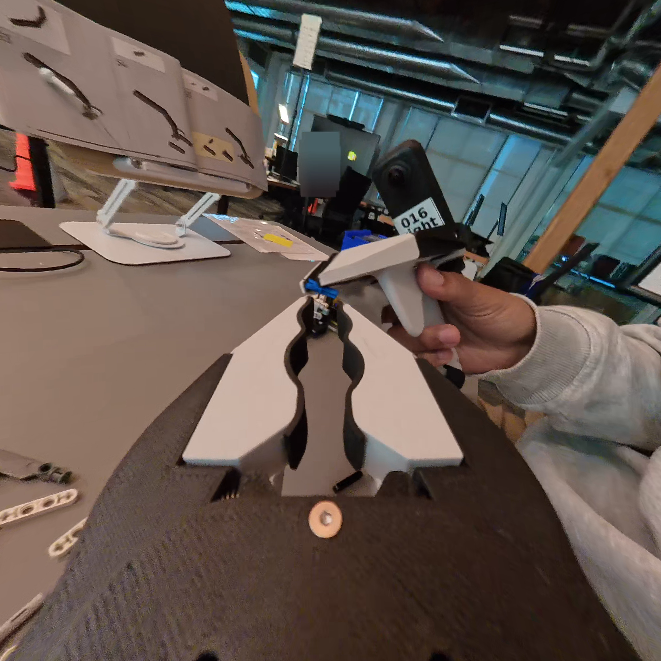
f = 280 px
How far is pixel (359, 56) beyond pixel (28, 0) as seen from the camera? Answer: around 447 cm
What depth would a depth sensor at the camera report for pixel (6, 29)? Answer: around 25 cm
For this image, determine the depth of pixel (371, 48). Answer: around 453 cm
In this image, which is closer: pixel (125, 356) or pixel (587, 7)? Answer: pixel (125, 356)
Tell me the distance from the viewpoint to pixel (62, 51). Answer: around 28 cm
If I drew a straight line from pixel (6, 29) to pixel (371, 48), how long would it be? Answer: around 616 cm
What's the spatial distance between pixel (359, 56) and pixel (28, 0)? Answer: around 630 cm
